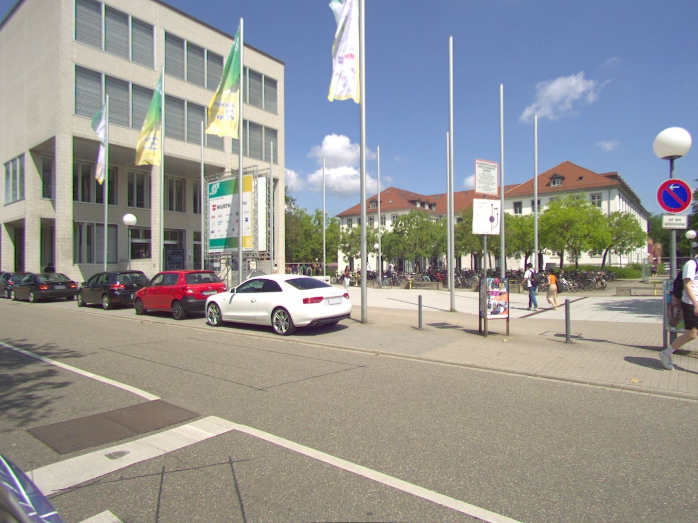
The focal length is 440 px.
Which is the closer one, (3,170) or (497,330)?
(497,330)

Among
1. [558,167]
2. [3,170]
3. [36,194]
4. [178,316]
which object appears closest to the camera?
[178,316]

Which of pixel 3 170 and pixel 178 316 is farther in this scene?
pixel 3 170

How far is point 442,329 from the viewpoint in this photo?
1058 cm

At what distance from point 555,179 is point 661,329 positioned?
54.3 metres

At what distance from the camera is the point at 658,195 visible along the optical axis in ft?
24.0

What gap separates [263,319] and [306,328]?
1123 millimetres

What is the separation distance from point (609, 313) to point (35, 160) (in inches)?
1313

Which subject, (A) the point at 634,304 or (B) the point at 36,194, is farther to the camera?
(B) the point at 36,194

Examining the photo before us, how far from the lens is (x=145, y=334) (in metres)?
10.6

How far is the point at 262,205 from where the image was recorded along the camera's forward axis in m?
18.0

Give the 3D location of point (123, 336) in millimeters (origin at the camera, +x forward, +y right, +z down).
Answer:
(10305, -5263, 1698)

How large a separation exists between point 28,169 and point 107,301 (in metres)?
17.8

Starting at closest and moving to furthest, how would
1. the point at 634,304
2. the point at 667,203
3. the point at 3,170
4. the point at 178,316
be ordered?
the point at 667,203 → the point at 178,316 → the point at 634,304 → the point at 3,170

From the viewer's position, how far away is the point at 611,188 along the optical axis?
54184 millimetres

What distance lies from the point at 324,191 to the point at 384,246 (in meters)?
6.52

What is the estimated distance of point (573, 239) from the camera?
30699 mm

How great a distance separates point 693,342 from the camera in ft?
26.3

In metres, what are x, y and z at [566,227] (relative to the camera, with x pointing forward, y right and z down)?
(26.94, 13.66, -2.09)

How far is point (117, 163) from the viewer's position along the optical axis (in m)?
31.5

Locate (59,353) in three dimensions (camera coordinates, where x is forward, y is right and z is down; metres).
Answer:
(7.92, -5.18, 1.61)

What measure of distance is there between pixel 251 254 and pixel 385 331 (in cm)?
929

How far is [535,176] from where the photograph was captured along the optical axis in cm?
2442
